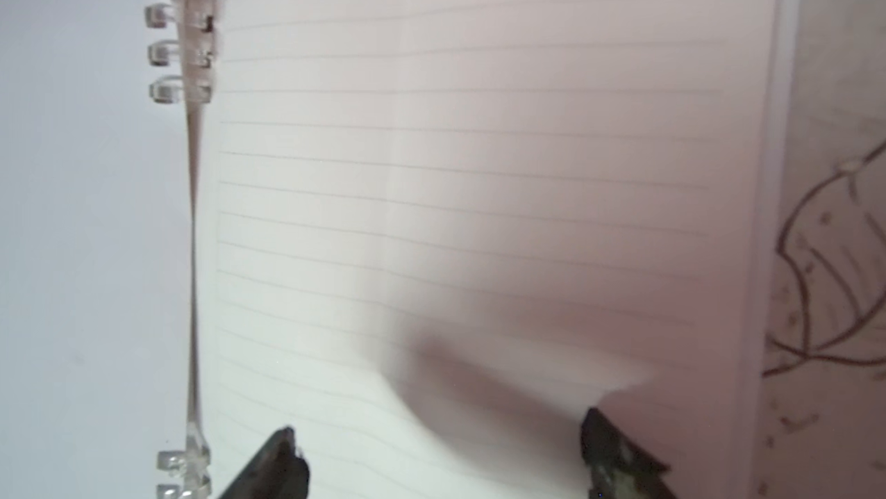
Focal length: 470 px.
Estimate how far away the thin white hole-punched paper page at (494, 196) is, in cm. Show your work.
Physical size ≈ 14.0 cm
Edges: (200, 191), (757, 201)
Size in pixels = √((757 - 200)² + (201 - 191)²) = 557 px
Depth = focal length · physical size / size in pixels = 470 · 14.0 / 557 = 11.8 cm
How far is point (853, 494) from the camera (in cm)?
8.0
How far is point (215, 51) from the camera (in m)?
0.136
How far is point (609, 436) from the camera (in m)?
0.090
